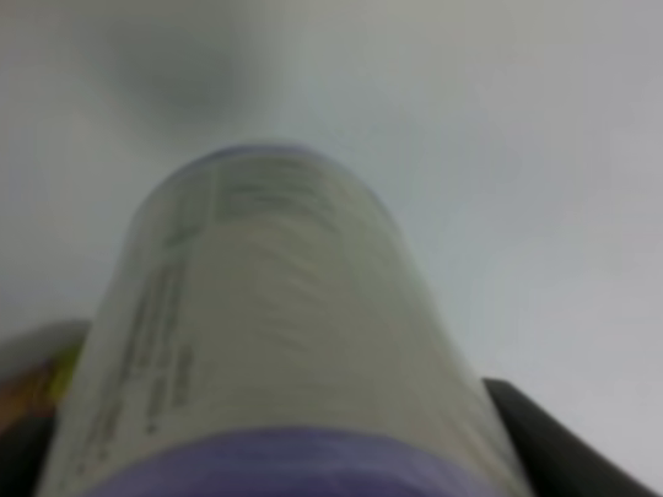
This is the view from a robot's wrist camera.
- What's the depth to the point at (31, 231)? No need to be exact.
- 12 inches
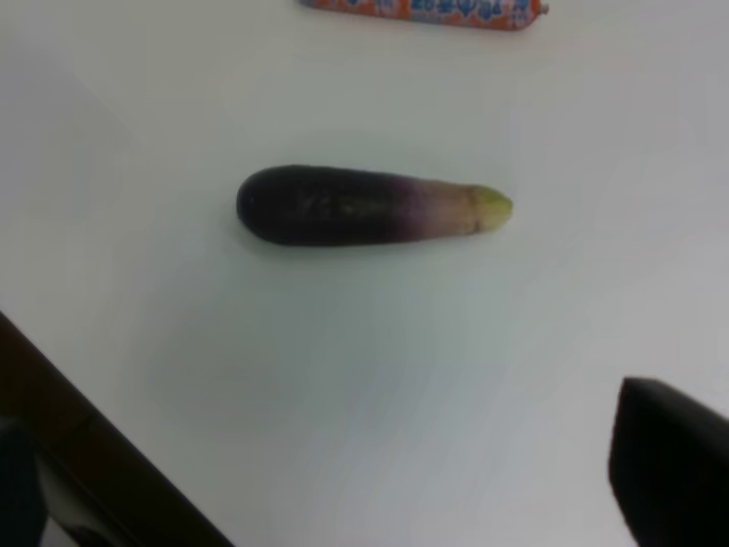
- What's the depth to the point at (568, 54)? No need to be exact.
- 19 inches
